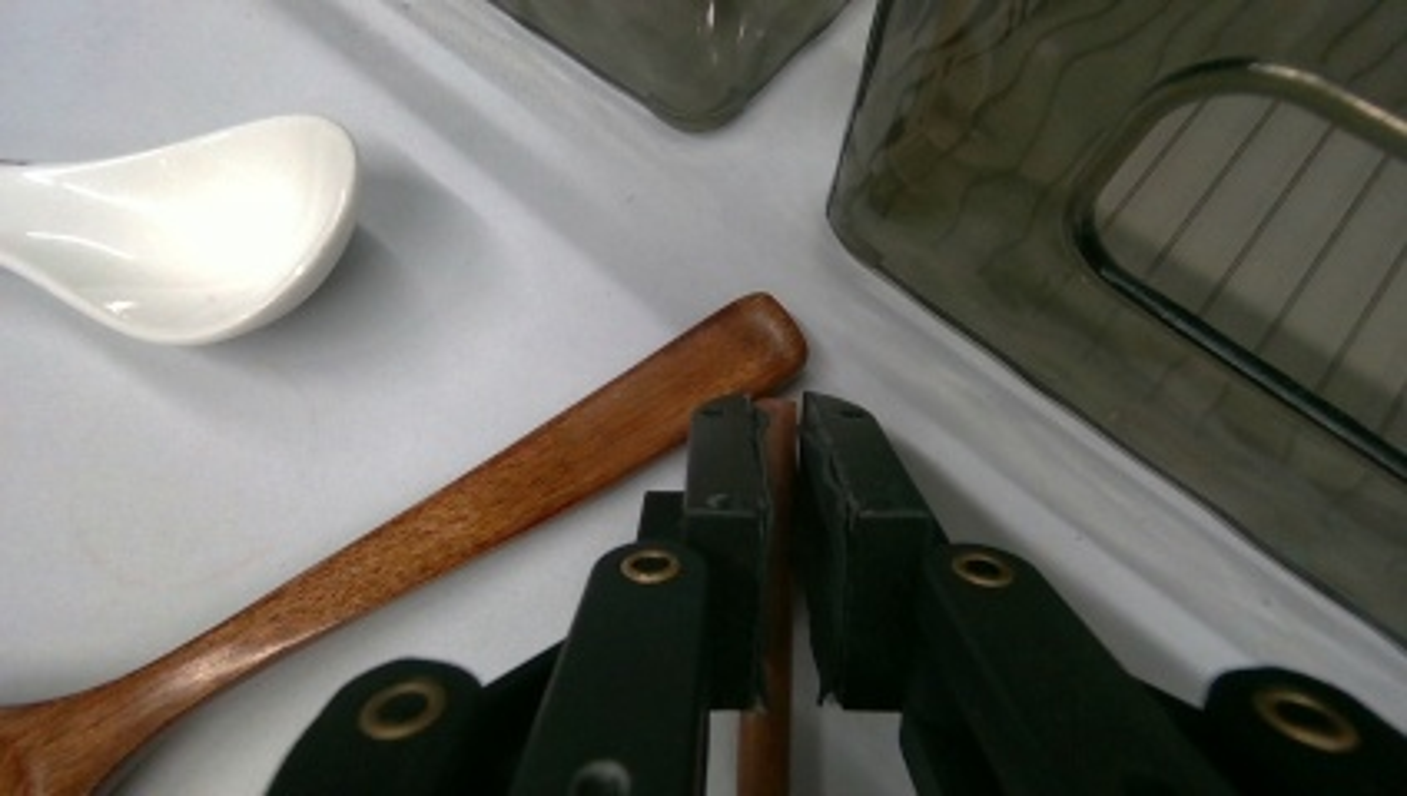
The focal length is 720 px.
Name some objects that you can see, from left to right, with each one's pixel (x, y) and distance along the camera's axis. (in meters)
- white ceramic spoon: [214, 237]; 0.115 m
- transparent gray plastic bin: [1183, 223]; 0.121 m

